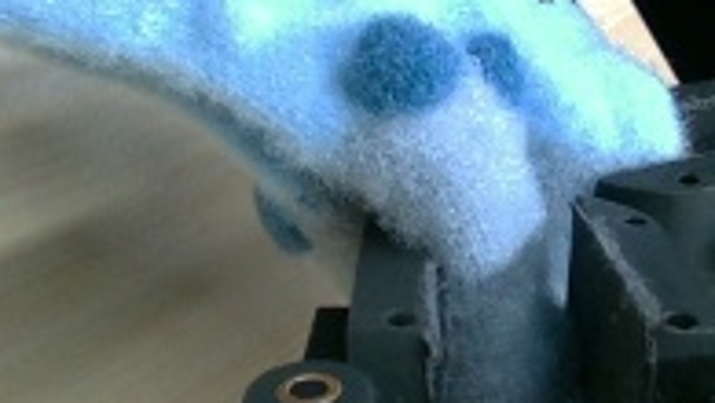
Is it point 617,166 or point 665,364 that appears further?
point 617,166

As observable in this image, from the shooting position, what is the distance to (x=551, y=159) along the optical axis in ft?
0.34

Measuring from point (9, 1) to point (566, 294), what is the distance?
0.07 m

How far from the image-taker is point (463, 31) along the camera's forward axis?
0.10 meters

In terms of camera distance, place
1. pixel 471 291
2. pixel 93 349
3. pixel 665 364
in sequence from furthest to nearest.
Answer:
pixel 93 349 → pixel 471 291 → pixel 665 364

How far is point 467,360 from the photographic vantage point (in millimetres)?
86

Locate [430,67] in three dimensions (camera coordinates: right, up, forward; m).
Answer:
(0.008, 0.015, 0.088)

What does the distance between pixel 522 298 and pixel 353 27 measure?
3.6 centimetres

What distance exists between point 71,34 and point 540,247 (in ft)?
0.19

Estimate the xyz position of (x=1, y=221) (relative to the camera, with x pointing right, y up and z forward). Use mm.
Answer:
(-58, -3, 138)

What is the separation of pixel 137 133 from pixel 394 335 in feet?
0.34

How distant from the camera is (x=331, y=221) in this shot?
0.10 metres

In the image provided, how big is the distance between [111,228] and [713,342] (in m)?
0.11

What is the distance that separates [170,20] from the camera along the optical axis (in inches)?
3.31

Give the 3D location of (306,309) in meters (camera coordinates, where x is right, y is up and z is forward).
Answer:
(-0.011, -0.023, 0.174)

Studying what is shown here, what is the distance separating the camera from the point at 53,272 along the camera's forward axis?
139 millimetres

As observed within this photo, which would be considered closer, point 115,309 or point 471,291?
point 471,291

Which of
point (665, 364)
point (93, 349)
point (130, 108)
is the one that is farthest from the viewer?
point (130, 108)

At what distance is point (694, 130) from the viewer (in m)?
0.14

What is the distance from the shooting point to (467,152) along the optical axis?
89 mm

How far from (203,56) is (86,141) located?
0.08m

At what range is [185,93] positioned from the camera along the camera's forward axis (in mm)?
87

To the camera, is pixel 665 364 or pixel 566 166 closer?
pixel 665 364
